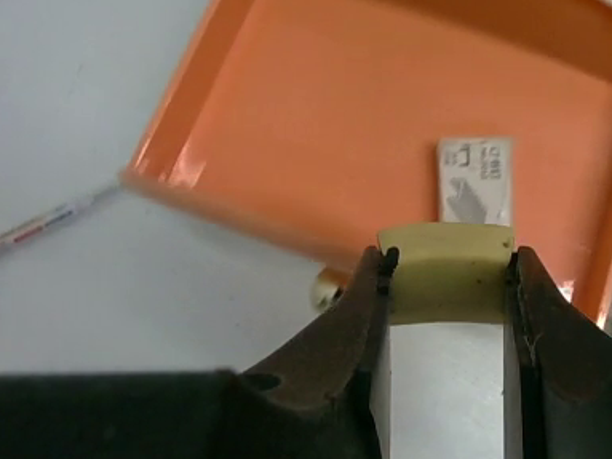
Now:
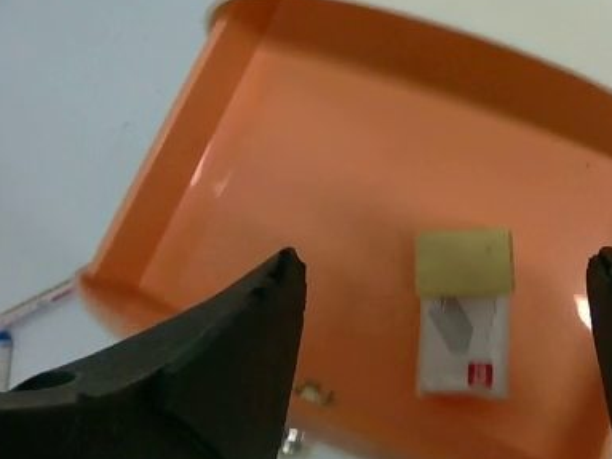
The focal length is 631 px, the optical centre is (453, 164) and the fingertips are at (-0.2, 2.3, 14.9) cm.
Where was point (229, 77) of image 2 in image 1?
[243, 0]
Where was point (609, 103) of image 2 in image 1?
[602, 19]
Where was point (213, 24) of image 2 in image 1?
out of view
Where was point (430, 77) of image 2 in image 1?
[430, 2]
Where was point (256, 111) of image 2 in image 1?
[268, 33]
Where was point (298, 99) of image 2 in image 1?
[307, 23]
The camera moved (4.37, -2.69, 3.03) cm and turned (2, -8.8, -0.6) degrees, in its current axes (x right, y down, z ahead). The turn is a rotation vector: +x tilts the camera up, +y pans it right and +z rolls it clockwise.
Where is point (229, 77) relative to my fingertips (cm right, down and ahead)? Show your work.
In image 1: (243, 0)
Lens distortion: small
Corrected for the turn = (243, 0) rotated by (-2, 8.8, 0.6) degrees = (349, 27)
Disparity in x = 349 − 229 = 120 px
Pixels from centre = 349 − 453 = -104 px
Depth = (focal length × move right − pixels from centre × move ahead) / disparity = (631 × 4.37 − (-104) × 3.03) / 120 = (2757.47 − (-315.12)) / 120 = 3072.59 / 120 = 25.6 cm
Right of the camera = (x − centre x) × depth / focal length = (229 − 453) × 25.6 / 631 = -9.1 cm
Down from the camera = (y − centre y) × depth / focal length = (77 − 164) × 25.6 / 631 = -3.5 cm
Offset = (right, down, depth) − fingertips = (-9.1, -3.5, 25.6) − (-0.2, 2.3, 14.9) = (-8.9, -5.8, 10.7) cm
Would the fingertips close on that exact spot? no
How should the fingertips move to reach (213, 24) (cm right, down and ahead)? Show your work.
In image 1: out of view, so can't triangulate
Depth by eye ≈ 24.3 cm
Right of the camera = (x − centre x) × depth / focal length = (213 − 453) × 24.3 / 631 = -9.2 cm
Down from the camera = (y − centre y) × depth / focal length = (24 − 164) × 24.3 / 631 = -5.4 cm
Offset = (right, down, depth) − fingertips = (-9.2, -5.4, 24.3) − (-0.2, 2.3, 14.9) = (-9.0, -7.7, 9.4) cm
Would the fingertips close on that exact spot? no
